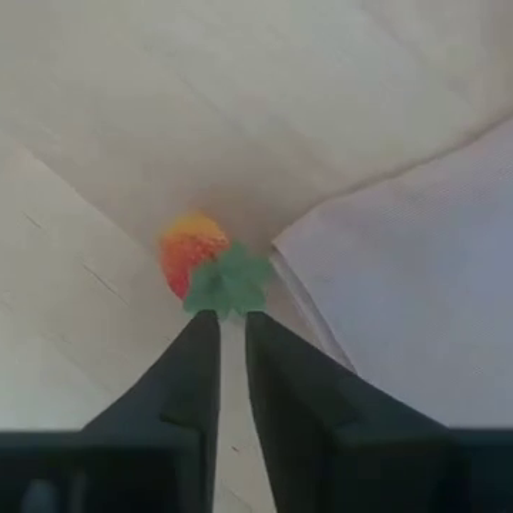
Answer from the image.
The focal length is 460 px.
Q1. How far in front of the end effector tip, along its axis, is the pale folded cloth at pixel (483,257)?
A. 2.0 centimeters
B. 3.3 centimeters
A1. A

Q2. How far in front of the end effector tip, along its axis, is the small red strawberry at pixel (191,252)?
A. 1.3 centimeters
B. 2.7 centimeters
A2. B

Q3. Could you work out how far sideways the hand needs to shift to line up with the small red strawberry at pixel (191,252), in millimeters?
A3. Left by 12 millimeters.

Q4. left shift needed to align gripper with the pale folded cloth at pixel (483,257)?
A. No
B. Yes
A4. A

